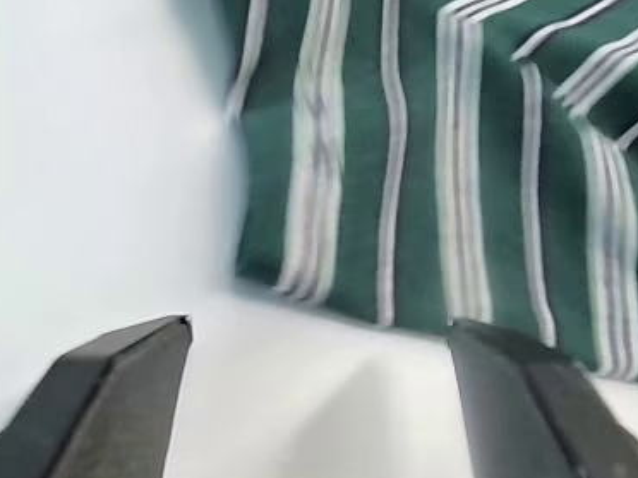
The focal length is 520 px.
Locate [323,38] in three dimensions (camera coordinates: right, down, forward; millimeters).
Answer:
(1, -50, 135)

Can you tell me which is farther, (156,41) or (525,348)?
(156,41)

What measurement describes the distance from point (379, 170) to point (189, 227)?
0.156 ft

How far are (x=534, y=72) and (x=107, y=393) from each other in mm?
140

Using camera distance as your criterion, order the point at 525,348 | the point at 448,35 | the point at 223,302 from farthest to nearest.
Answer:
the point at 448,35
the point at 223,302
the point at 525,348

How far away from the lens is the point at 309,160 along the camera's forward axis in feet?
0.401

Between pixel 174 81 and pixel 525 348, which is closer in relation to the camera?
pixel 525 348

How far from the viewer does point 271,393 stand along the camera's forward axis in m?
0.104

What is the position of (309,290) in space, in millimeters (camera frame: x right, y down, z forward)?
(-2, 11, 113)

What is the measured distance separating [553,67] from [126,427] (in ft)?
0.490

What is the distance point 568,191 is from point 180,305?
4.12 inches

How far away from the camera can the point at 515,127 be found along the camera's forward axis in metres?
0.145

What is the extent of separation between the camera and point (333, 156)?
4.89 inches

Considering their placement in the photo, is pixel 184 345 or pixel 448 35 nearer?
pixel 184 345

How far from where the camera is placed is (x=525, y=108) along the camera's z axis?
5.78 inches

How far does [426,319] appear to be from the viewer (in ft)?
0.394

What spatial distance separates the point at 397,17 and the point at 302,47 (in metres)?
0.032

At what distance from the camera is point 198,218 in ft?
0.373

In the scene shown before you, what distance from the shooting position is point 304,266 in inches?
4.46

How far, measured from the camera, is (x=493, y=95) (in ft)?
0.481

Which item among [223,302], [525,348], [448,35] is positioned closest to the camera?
[525,348]

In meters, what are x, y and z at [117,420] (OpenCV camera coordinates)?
(-0.026, 0.024, 0.066)

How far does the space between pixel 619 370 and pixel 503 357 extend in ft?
0.243
